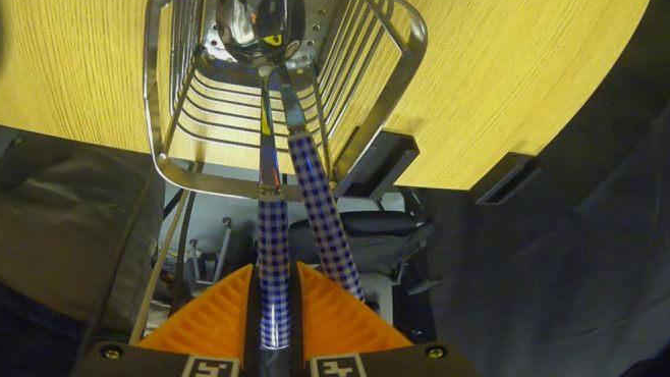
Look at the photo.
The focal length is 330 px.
How far does pixel <364, 352> lie from the point of view of this shot (inches)?
Answer:
3.3
Please tell me the depth of pixel <103, 235> as seen from the camera. Give it in inches.
Answer:
14.2
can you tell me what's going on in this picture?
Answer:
a gripper with orange fingers is holding a utensil by its blue and white checkered handle, with another matching handle beside it, over a metal wire basket on a wooden table.
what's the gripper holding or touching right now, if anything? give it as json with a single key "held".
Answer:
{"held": "utensil with a blue and white checkered handle"}
Any idea how far pixel <133, 103> is from the spoon bowl at <257, 17> (inches)?
Answer:
5.6
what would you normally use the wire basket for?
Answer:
holding or draining things like cutlery
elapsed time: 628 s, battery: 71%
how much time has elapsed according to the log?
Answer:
the elapsed time is 628 s.
